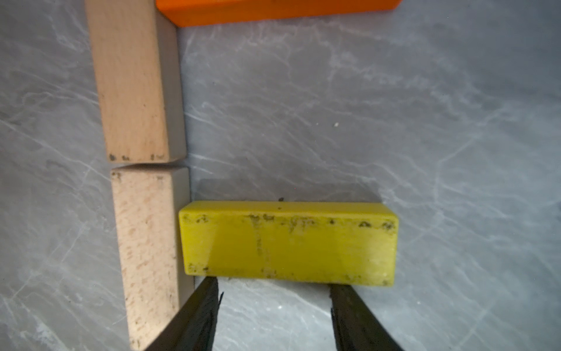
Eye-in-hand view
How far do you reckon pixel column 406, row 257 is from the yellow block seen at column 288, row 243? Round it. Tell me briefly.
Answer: Approximately 2 inches.
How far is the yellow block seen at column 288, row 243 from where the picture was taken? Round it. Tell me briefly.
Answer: Its depth is about 3 inches.
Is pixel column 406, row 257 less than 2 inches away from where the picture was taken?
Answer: No
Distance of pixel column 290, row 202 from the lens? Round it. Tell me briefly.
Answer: About 4 inches from the camera.
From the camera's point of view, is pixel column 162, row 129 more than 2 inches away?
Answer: Yes
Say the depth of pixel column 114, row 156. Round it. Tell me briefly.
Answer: Maybe 3 inches.
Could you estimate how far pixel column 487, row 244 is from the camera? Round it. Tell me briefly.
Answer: About 3 inches.
